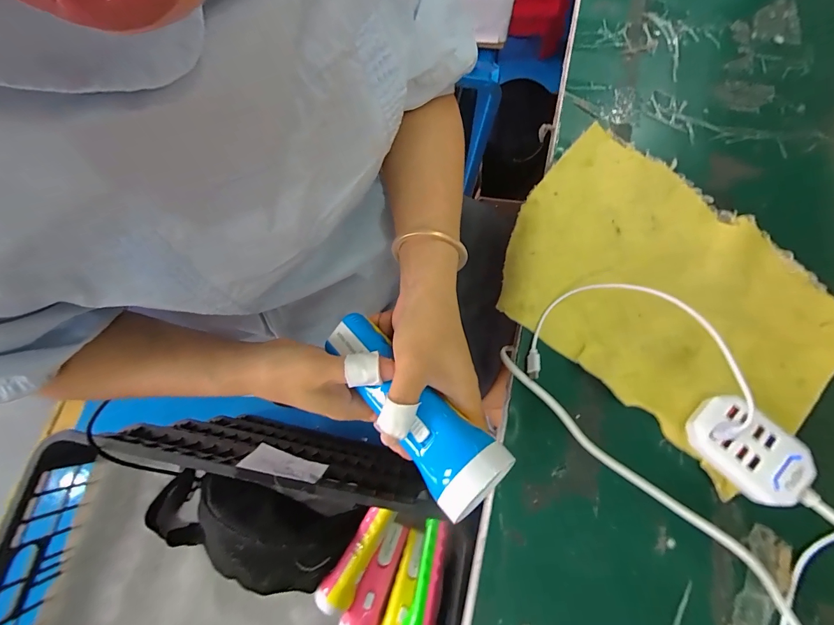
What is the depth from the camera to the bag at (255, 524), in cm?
52.5
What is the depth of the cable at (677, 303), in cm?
26.9
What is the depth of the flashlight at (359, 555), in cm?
51.6
